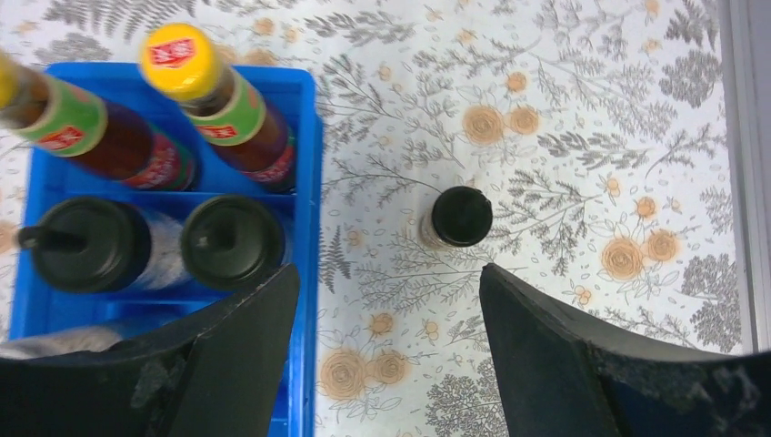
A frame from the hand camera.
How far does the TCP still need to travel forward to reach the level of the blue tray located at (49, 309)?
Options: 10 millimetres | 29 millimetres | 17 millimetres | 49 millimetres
49 millimetres
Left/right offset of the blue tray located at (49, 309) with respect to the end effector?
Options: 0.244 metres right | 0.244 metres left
0.244 metres left
